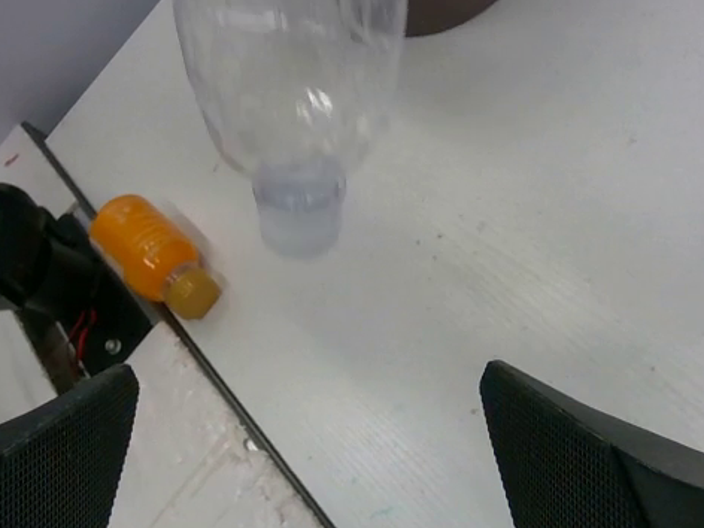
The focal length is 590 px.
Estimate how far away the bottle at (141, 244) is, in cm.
49.3
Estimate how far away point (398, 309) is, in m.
0.403
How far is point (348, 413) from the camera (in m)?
0.395
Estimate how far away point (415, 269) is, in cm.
40.8
